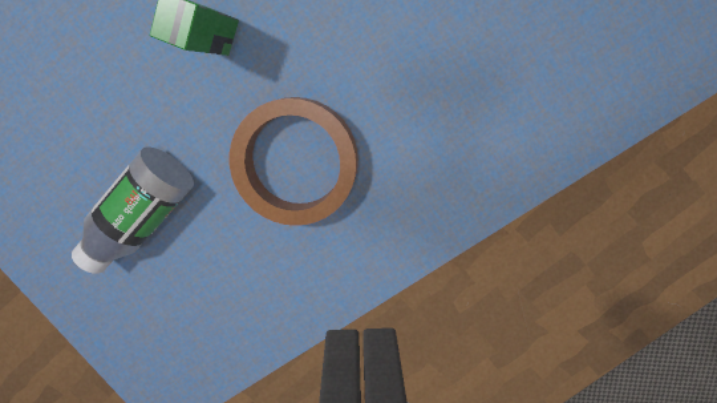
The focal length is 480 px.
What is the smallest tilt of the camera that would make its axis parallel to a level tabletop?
75°.
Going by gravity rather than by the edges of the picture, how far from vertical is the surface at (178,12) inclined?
90°.
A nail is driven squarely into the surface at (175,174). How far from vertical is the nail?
90°.
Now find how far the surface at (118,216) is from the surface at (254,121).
0.13 meters.
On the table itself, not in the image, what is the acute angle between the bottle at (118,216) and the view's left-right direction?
46°.
